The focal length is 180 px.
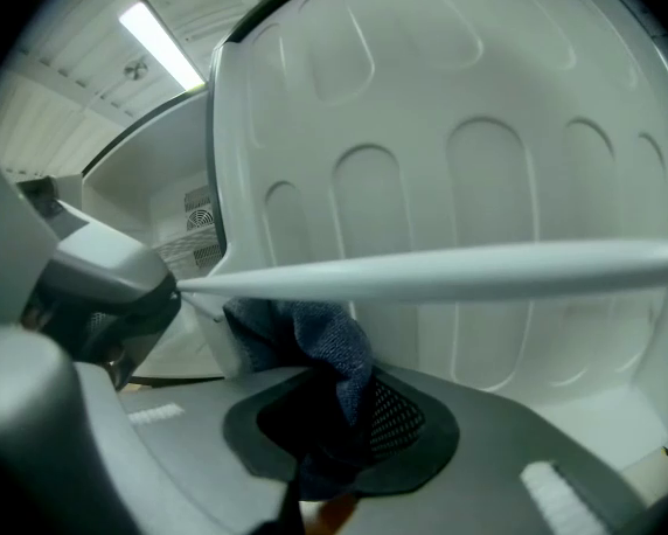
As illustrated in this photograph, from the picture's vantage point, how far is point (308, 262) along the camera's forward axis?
0.384ft

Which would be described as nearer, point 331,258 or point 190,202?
point 331,258

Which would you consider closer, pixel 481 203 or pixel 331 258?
pixel 481 203

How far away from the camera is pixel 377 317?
114 mm

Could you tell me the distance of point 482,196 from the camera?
0.061 metres

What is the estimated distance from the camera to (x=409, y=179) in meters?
0.075

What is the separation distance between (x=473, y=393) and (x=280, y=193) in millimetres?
155

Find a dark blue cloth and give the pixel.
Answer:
[319,341]

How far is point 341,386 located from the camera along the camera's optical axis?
0.081 metres

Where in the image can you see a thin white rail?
(461, 266)

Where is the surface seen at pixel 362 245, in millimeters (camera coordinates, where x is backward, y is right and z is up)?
(-96, 16, 12)

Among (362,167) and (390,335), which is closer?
(362,167)

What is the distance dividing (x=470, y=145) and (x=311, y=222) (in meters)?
0.094

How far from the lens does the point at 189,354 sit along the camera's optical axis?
0.905 feet

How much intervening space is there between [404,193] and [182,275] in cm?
54.0

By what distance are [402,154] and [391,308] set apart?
8.5cm

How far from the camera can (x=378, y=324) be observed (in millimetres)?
114

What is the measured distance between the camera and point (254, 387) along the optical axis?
0.066 metres

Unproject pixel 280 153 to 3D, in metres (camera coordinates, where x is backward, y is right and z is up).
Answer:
(-0.107, -0.037, 0.077)
